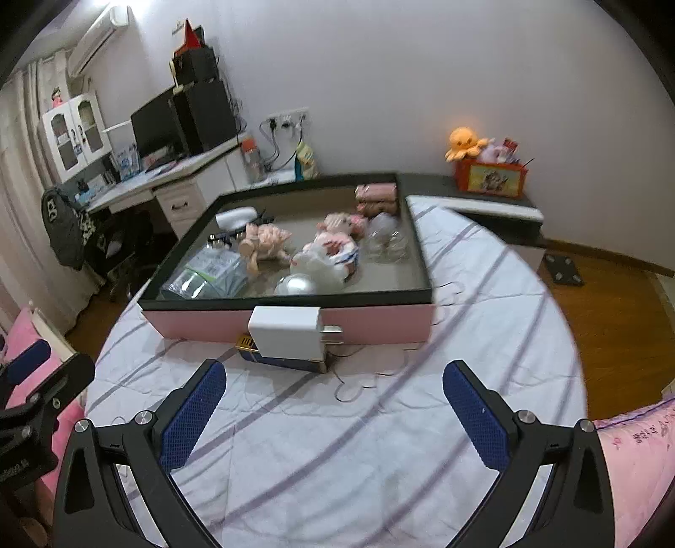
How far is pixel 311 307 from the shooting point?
0.595 ft

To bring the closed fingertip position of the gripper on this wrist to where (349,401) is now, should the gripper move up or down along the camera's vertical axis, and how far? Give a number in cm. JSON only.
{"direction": "down", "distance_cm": 4.7}

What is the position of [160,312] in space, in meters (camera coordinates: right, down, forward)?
(-0.172, 0.023, 0.219)

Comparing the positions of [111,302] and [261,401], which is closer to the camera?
[261,401]

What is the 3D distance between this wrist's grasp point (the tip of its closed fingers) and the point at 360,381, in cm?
7.4

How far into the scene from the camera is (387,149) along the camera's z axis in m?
1.17

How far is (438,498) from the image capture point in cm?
11.5

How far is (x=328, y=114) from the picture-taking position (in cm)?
110.5

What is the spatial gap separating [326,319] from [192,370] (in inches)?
5.62

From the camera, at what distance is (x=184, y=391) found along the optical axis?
3.05 inches

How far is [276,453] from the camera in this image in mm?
157

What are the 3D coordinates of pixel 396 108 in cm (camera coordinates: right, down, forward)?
(30.8, -87.2, 100.8)

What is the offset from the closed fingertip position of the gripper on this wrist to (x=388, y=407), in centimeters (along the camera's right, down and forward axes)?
(4.0, 4.9, 4.2)

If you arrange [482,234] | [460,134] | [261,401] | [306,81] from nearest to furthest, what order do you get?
1. [261,401]
2. [482,234]
3. [460,134]
4. [306,81]

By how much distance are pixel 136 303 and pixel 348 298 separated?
12.88 inches

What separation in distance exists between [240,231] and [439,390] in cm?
26.9

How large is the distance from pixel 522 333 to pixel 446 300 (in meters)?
0.08

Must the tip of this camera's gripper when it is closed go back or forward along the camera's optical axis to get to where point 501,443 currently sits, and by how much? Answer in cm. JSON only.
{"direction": "back", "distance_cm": 7.3}

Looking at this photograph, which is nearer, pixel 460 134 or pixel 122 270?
pixel 460 134

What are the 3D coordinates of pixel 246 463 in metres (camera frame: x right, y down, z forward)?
(-0.063, 0.128, 0.151)

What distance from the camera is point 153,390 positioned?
0.20 meters

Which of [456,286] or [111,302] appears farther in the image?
[111,302]

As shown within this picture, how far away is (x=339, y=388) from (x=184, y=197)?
1.17 m

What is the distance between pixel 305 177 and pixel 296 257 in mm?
1116

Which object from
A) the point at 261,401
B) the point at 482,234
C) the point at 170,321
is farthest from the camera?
the point at 482,234

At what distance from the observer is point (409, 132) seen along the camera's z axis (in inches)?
42.48

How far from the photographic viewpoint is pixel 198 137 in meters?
0.97
